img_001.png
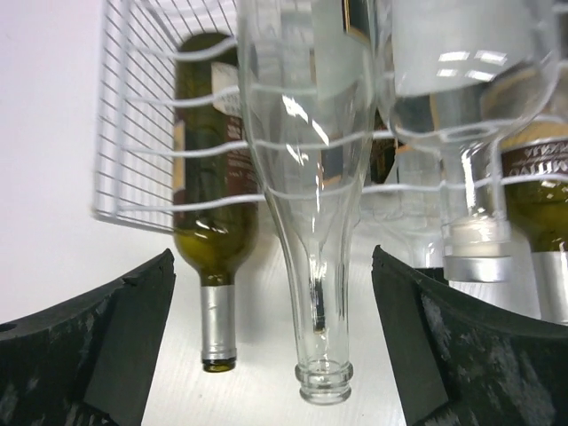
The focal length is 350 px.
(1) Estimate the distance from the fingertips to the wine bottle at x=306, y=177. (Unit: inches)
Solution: 2 inches
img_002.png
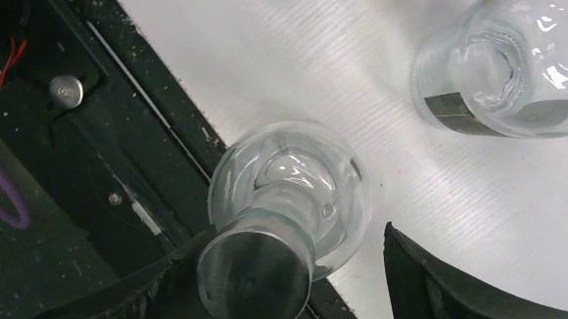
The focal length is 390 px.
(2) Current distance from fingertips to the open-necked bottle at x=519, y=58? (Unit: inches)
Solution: 5 inches
